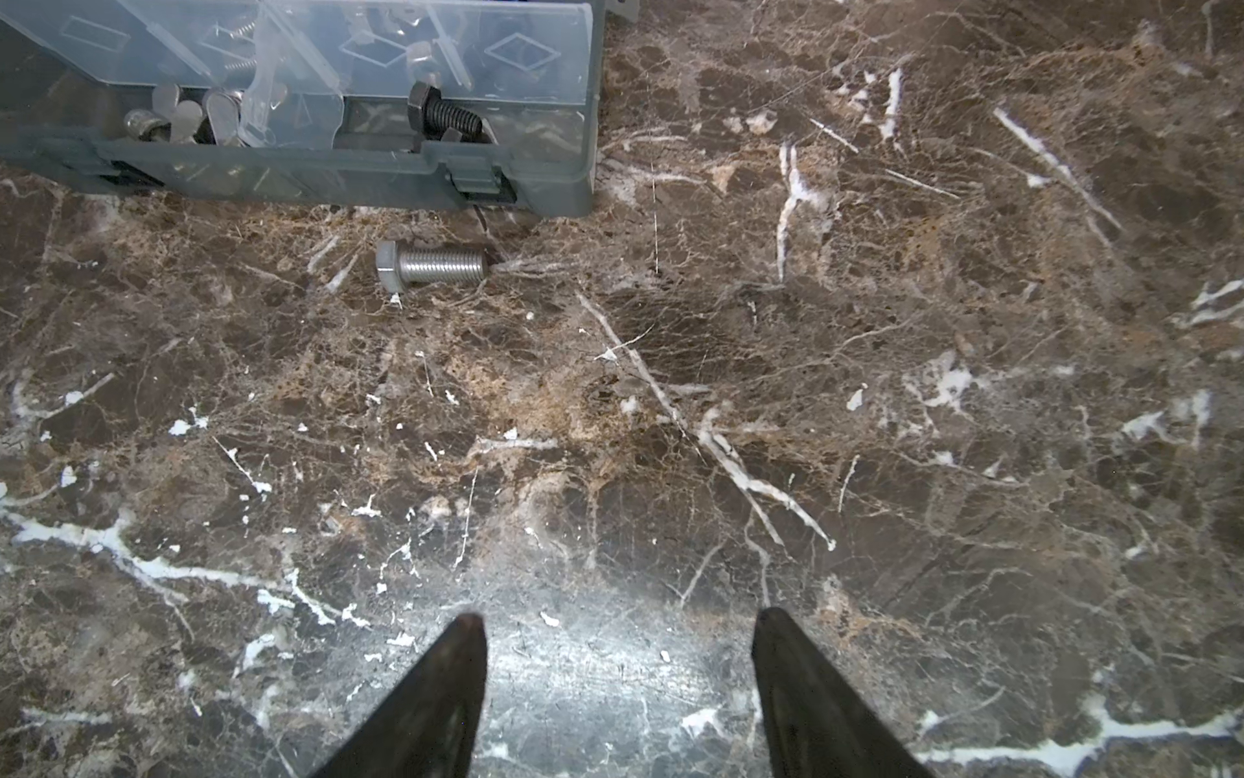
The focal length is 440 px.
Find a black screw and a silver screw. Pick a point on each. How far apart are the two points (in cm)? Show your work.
Black screw: at (434, 115), depth ≈ 22.6 cm
Silver screw: at (408, 266), depth ≈ 21.6 cm
Offset across the image ≈ 7.6 cm
Depth offset = 22.6 − 21.6 = 1.0 cm
Distance = √(offset across the image² + depth offset²) = √(7.6² + 1.0²) = 7.7 cm
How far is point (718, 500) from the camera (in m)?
0.216
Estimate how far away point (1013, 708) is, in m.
0.200
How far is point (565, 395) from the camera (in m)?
0.225
